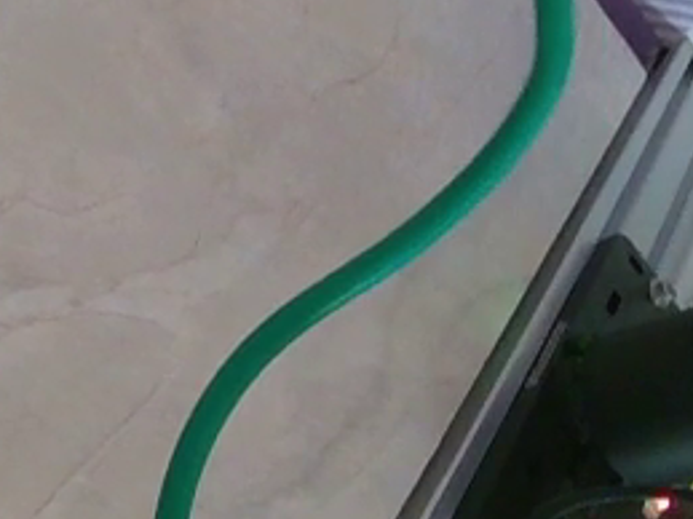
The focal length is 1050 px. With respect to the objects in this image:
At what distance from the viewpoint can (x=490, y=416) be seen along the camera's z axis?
1.349ft

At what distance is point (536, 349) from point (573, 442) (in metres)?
0.045

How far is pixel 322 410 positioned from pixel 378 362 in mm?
36

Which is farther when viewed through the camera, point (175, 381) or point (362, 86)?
point (362, 86)

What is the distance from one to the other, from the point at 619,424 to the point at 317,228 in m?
0.133

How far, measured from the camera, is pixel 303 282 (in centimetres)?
36.6

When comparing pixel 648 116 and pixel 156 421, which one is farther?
pixel 648 116

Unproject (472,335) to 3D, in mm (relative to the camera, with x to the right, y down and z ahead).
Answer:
(47, 29, 422)

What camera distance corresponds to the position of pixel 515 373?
0.432m

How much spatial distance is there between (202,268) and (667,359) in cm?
17.4

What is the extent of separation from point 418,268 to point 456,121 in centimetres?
8.6

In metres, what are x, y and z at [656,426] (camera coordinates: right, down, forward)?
(0.108, 0.059, 0.400)

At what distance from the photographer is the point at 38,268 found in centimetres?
29.0

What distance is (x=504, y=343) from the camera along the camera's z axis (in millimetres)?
438

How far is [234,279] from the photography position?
1.126 feet

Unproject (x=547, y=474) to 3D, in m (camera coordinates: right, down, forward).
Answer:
(0.072, 0.079, 0.407)

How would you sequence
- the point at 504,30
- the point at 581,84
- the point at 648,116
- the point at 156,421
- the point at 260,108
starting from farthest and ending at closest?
the point at 648,116
the point at 581,84
the point at 504,30
the point at 260,108
the point at 156,421

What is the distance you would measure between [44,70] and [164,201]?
0.185 feet

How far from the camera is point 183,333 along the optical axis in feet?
1.052

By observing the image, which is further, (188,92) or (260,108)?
(260,108)

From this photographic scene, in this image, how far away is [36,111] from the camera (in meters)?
0.309

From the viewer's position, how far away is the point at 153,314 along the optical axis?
12.40 inches

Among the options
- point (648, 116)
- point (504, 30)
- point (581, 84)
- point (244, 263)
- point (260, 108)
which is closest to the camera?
point (244, 263)
